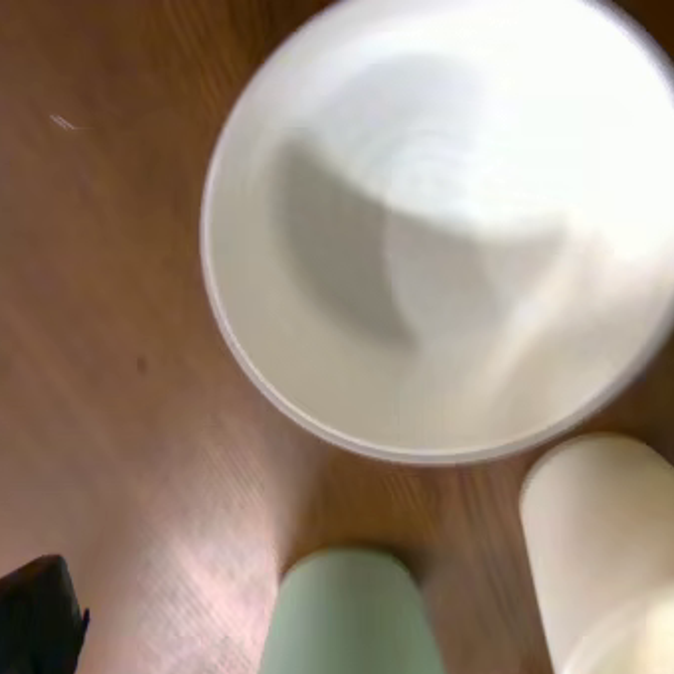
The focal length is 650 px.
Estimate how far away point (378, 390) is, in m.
0.20
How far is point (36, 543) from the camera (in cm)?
24.4
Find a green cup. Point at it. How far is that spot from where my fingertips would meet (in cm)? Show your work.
Where the fingertips would meet: at (387, 588), depth ≈ 9.5 cm
Green cup: at (348, 665), depth ≈ 20.0 cm
Ahead = object depth − fingertip depth = 20.0 − 9.5 = 10.5 cm
Right of the fingertips ≈ -1.3 cm
Down from the fingertips ≈ 6.1 cm
Straight-line distance = √(ahead² + right² + down²) = √(10.5² + (-1.3)² + 6.1²) = 12.2 cm
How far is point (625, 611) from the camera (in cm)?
16.7
